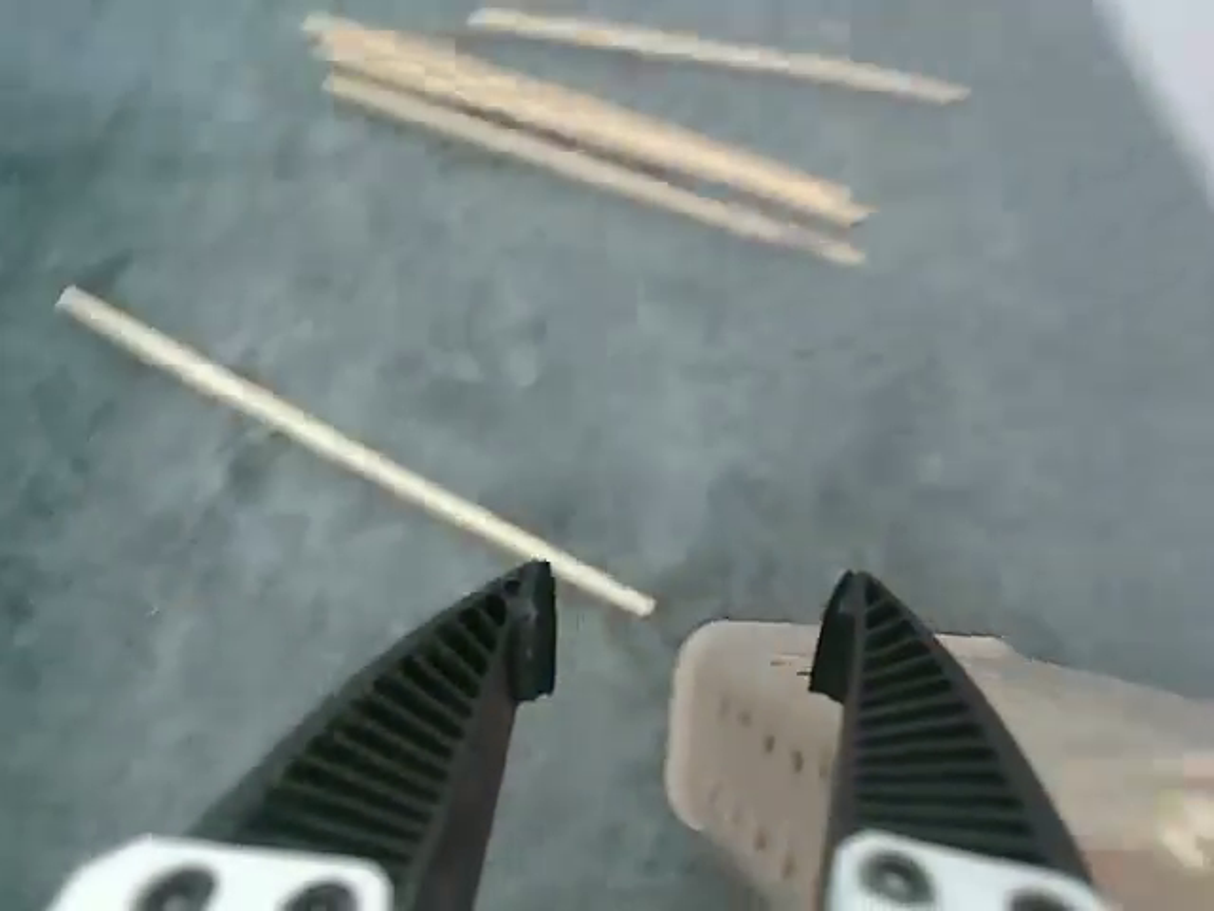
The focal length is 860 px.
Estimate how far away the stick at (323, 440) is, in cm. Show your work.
Actual size ≈ 19.9 cm
Edge pixels: (61, 298), (645, 614)
Apparent size = √((645 − 61)² + (614 − 298)²) = 664 px
Depth = focal length × actual size ÷ apparent size = 860 × 19.9 ÷ 664 = 25.8 cm
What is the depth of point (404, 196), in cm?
28.5
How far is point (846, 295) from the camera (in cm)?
32.9
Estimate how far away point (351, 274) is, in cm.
27.4
